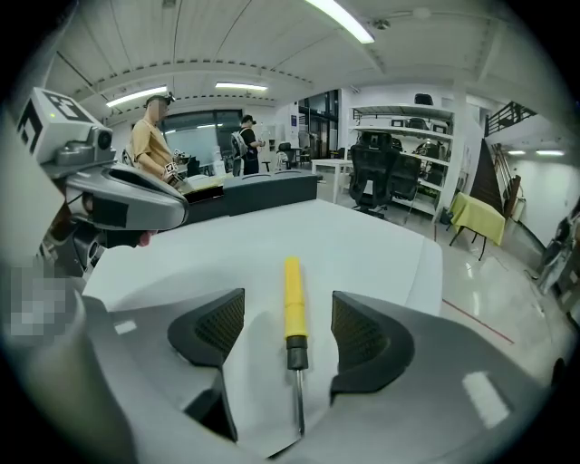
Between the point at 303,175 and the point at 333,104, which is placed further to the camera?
the point at 333,104

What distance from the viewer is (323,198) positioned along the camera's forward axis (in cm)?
277.4

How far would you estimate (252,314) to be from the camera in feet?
0.41

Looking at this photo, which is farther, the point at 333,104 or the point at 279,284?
the point at 333,104

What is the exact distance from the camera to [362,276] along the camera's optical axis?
0.15 metres

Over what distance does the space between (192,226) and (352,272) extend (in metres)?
0.34

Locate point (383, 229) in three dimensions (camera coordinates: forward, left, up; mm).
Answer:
(236, -188, -6)

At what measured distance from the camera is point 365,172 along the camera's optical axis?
1348 millimetres

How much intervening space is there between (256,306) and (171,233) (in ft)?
0.90

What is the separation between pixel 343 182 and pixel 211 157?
13.589 feet

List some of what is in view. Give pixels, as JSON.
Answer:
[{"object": "screwdriver", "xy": [293, 313]}]

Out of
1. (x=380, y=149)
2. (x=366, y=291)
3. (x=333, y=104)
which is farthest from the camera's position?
(x=333, y=104)

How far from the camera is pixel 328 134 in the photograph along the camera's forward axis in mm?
5093

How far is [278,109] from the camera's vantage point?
415.6 cm

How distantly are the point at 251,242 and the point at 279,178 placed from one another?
0.609ft

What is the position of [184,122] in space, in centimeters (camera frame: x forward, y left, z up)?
(300.7, 318.3, 320.7)

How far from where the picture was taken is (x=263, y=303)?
136 millimetres

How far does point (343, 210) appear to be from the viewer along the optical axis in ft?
1.03
